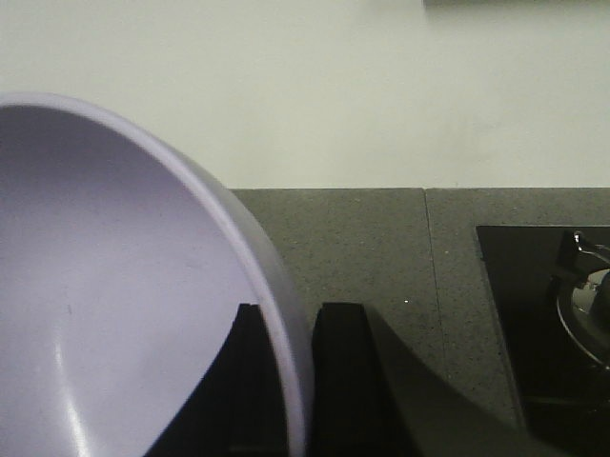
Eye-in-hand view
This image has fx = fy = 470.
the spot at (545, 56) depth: 607 mm
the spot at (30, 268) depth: 155 mm
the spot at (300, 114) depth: 700 mm
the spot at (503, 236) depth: 614 mm
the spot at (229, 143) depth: 744 mm
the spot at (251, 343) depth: 94 mm
